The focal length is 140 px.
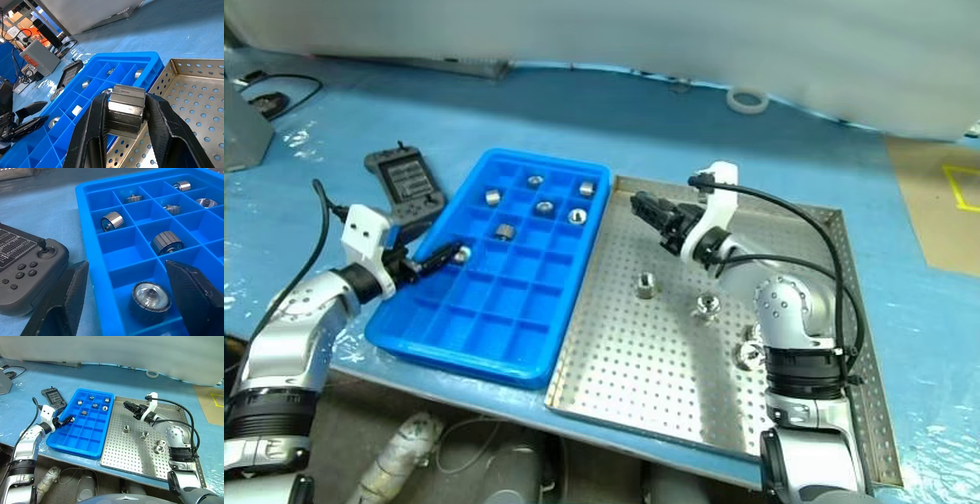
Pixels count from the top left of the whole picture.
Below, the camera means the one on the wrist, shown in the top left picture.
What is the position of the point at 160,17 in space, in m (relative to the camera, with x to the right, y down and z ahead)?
(0.155, -0.210, 0.431)

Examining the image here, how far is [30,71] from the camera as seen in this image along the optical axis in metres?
0.802

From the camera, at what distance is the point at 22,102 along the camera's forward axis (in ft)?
2.376

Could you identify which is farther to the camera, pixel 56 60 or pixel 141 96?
pixel 56 60

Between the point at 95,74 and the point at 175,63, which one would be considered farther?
the point at 95,74

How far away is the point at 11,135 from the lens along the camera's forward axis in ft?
0.903

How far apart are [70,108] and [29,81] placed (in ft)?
2.395

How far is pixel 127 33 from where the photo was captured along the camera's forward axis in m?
0.504

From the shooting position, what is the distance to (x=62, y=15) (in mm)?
979

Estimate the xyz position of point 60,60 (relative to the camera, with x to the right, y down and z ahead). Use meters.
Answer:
(-0.305, -0.143, 0.826)

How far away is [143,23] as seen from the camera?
1.583ft

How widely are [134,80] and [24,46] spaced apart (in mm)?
997

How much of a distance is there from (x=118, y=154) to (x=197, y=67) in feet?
0.567

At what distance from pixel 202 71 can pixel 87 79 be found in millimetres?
261

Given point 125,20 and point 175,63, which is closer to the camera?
point 175,63

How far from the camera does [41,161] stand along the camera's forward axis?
243mm

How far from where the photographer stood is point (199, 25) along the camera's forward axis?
296 millimetres
